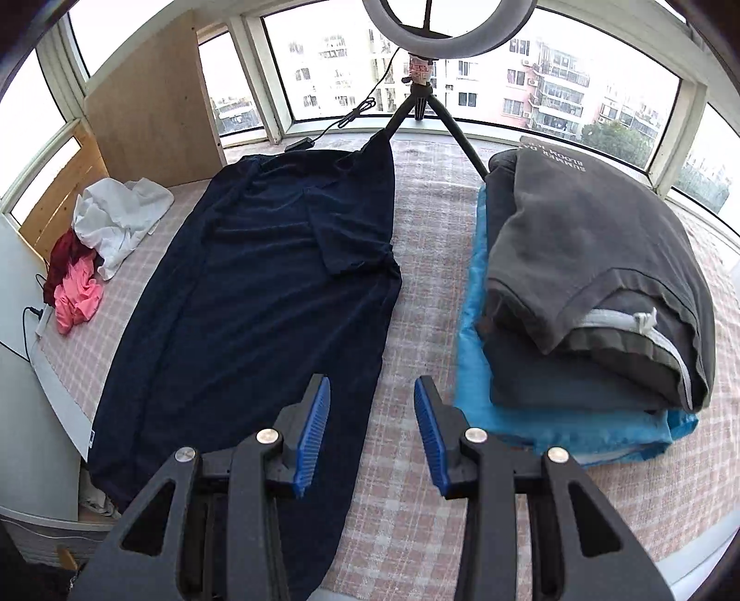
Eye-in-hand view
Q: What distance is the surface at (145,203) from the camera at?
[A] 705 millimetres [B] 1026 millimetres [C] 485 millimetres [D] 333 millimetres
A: C
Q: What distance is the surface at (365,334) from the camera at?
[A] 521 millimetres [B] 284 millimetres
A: B
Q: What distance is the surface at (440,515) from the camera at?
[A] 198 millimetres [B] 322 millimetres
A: A
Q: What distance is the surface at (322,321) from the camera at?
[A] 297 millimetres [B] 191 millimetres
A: A
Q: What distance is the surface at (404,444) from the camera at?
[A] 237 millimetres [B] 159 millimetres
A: A
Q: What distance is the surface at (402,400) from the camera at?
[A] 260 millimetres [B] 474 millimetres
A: A
